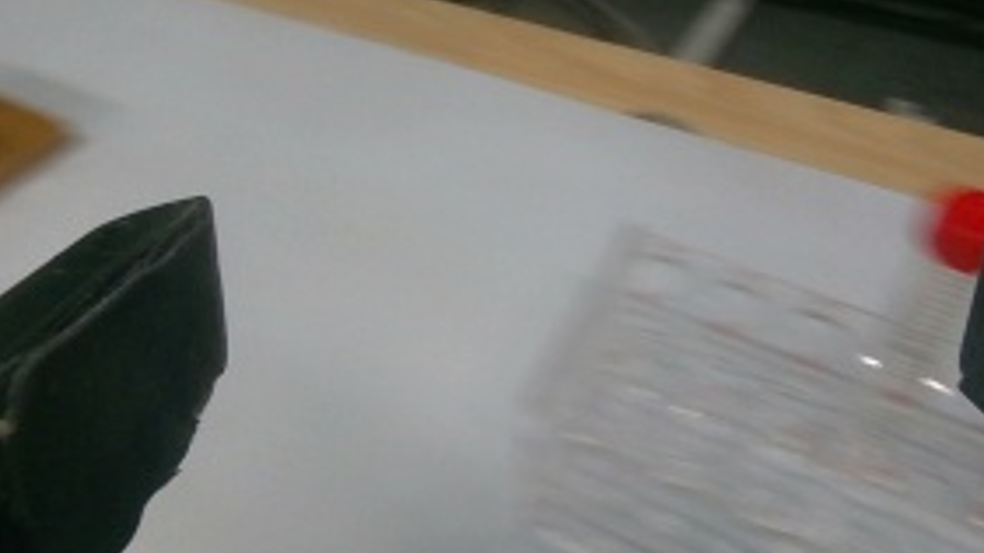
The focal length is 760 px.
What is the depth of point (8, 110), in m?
0.393
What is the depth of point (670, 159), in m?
0.390
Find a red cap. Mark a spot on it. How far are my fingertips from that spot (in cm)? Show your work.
Where the fingertips would meet: pixel (573, 228), depth ≈ 11.2 cm
Red cap: pixel (964, 208), depth ≈ 17.6 cm
Ahead = object depth - fingertip depth = 17.6 - 11.2 = 6.4 cm
Right of the fingertips ≈ 9.6 cm
Down from the fingertips ≈ -0.1 cm
Total distance = √(ahead² + right² + down²) = √(6.4² + 9.6² + (-0.1)²) = 11.5 cm
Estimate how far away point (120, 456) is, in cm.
6.7
